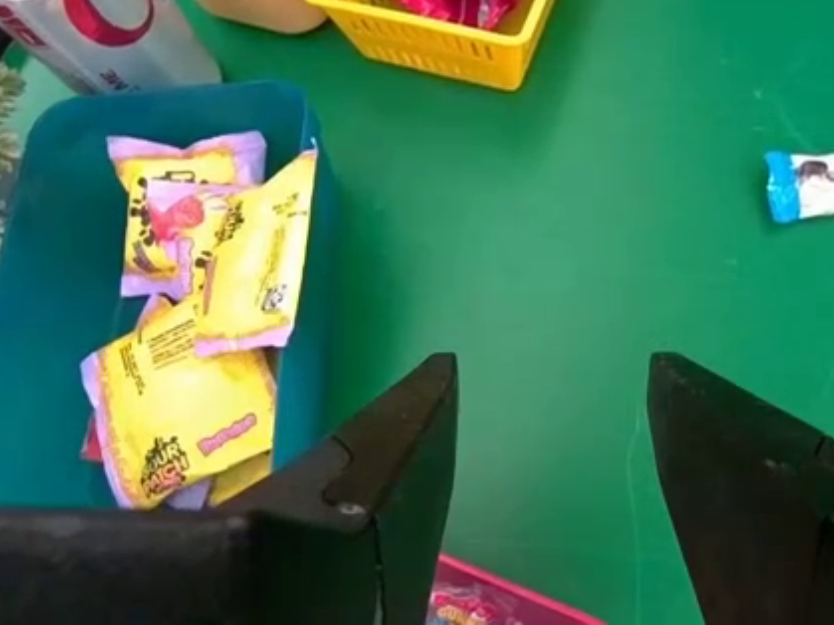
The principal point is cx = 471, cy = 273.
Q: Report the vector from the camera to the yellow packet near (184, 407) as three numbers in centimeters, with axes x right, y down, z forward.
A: (-11.8, 5.5, 26.4)
